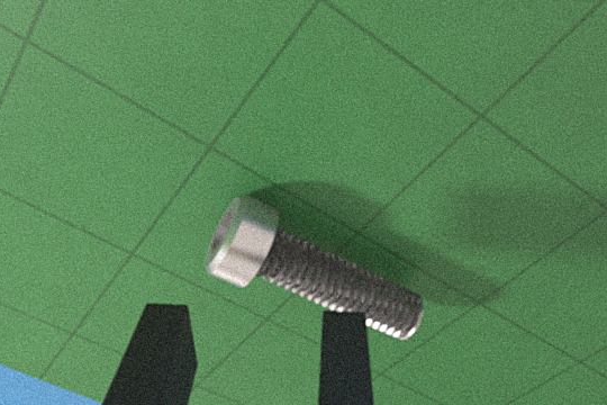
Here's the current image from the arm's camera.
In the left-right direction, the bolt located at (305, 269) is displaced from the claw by 0.9cm right.
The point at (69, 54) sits 8.5cm from the gripper's fingertips.
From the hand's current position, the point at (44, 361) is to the left.
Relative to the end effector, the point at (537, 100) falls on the right.
